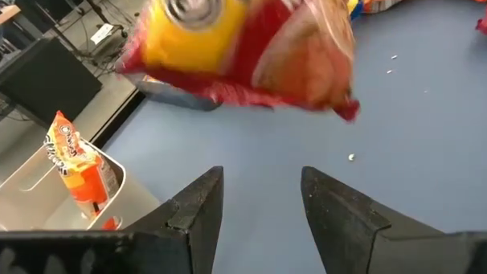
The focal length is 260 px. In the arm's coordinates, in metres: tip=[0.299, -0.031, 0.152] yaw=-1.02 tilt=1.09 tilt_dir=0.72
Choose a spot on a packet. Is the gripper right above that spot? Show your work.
Packet: pixel (87, 174)
Spot straight below the gripper: (308, 270)
Gap right in the image ≈ -0.206 m
Gap up in the image ≈ 0.089 m
Image right, in the arm's axes = (cos(yaw), sin(yaw)) = (cos(-1.02), sin(-1.02)) = (0.523, -0.852)
Image up, in the arm's axes = (-sin(yaw), cos(yaw)) = (0.852, 0.523)
Move = gap right × image right + gap up × image up = -0.206 × (0.523, -0.852) + 0.089 × (0.852, 0.523) = (-0.032, 0.222) m
New position = tip + move = (0.299, -0.031) + (-0.032, 0.222) = (0.267, 0.191) m
Distance to move = √((-0.032)² + 0.222²) = 0.224 m
Lined up (within 0.02 m)? 0.224 ≥ 0.02, so no
